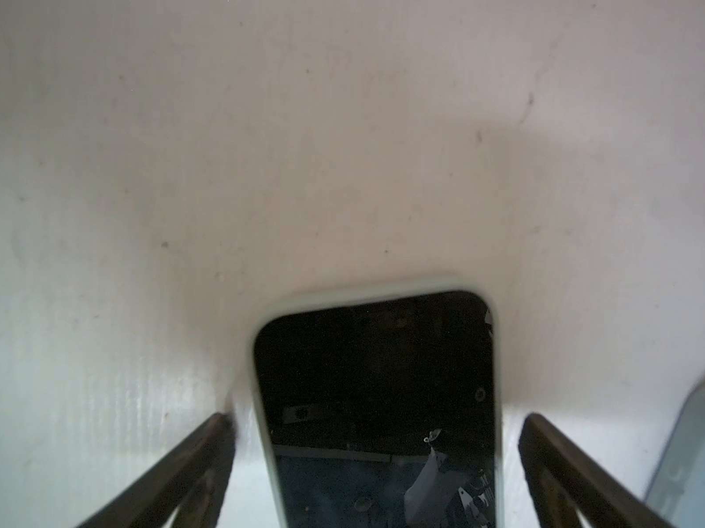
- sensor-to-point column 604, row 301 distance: 4 inches
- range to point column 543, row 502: 3 inches
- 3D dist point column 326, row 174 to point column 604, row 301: 4 inches
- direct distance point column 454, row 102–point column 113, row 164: 4 inches
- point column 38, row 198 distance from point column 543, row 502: 6 inches
